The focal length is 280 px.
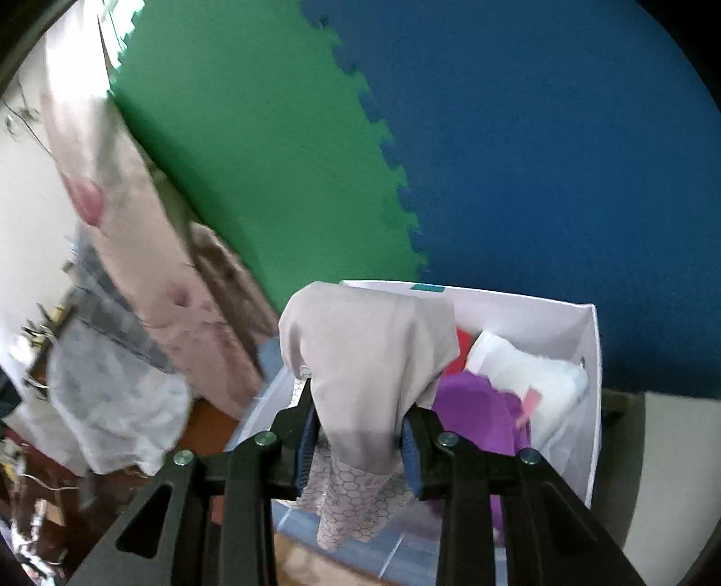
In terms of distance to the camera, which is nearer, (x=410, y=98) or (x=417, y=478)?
(x=417, y=478)

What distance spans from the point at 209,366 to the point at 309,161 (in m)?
0.641

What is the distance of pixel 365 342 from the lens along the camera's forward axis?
0.107 m

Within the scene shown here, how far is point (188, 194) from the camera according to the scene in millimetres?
609

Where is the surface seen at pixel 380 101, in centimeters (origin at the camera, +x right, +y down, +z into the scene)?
(2.9, -24.6, 25.7)

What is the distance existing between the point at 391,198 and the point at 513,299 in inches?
8.92

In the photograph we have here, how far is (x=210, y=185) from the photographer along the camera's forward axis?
0.544m

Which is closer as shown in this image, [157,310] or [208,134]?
[208,134]

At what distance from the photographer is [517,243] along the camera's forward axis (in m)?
0.318

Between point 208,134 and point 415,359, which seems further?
point 208,134

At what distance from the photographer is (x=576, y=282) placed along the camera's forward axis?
0.980 ft

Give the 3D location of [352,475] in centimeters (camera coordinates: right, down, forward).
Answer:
(-0.1, 6.7, 10.0)

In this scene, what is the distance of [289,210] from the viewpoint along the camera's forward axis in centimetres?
49.4

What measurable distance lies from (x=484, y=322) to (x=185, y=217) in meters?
0.745

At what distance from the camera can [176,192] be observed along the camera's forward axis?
598mm

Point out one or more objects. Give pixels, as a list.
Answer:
- white box (590, 374)

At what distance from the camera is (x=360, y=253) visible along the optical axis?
494mm

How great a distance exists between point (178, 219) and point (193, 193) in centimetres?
8.0
